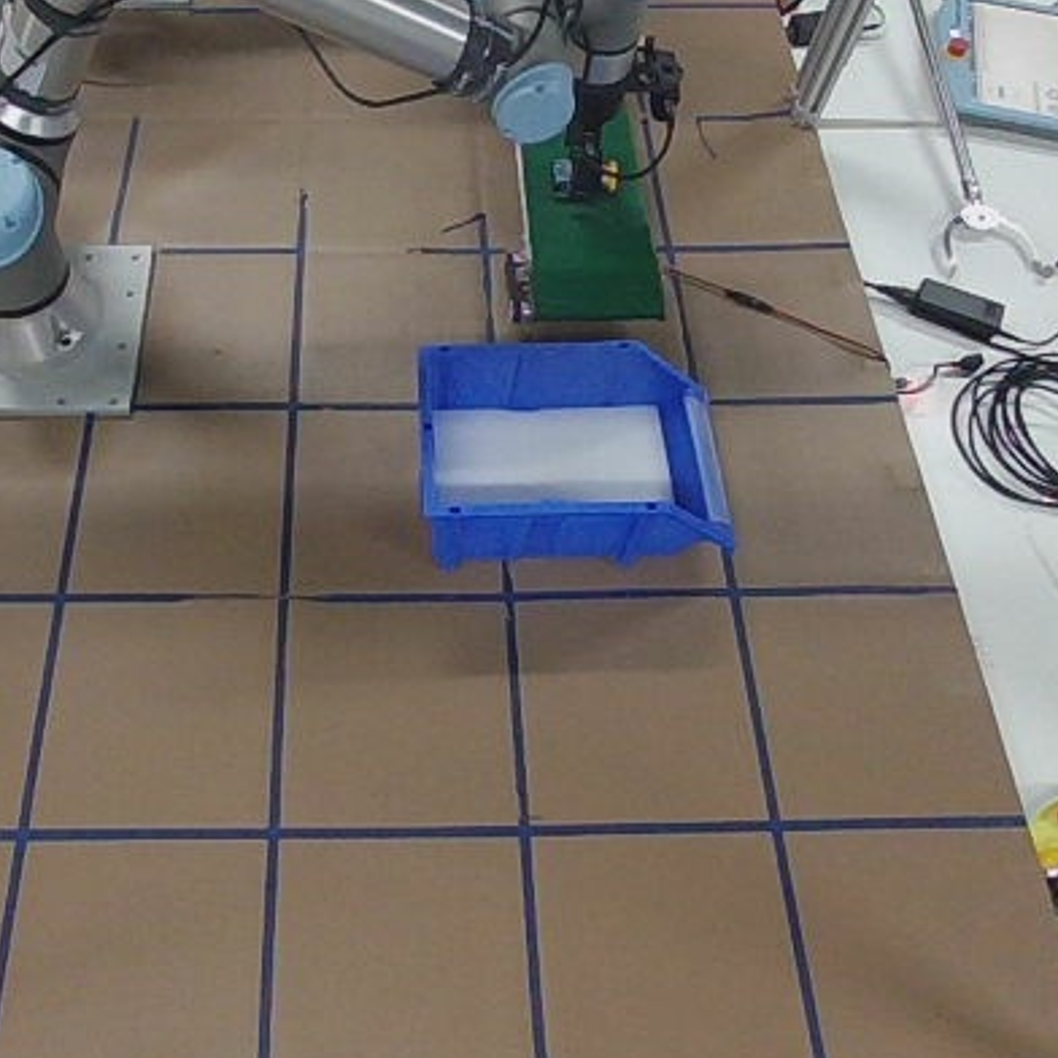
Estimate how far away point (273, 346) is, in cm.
122.6
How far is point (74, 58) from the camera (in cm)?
101.6
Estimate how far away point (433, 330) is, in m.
1.24
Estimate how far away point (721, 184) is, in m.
1.35
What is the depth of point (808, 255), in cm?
128.8
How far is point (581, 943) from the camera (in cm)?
89.6
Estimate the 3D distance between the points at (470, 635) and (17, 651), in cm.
47.2
